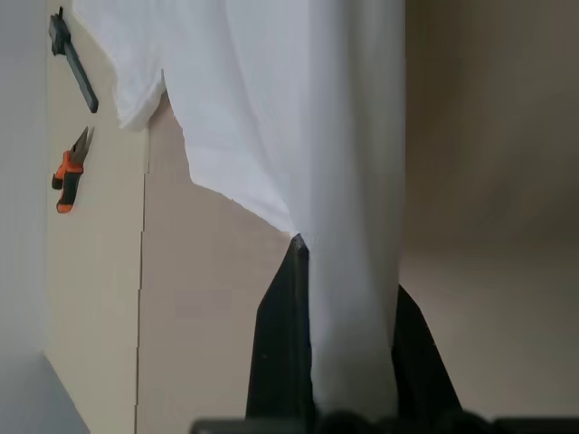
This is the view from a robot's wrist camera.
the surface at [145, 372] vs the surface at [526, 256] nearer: the surface at [526, 256]
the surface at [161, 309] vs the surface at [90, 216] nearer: the surface at [161, 309]
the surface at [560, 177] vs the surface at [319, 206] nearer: the surface at [319, 206]
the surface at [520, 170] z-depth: 0.115 metres
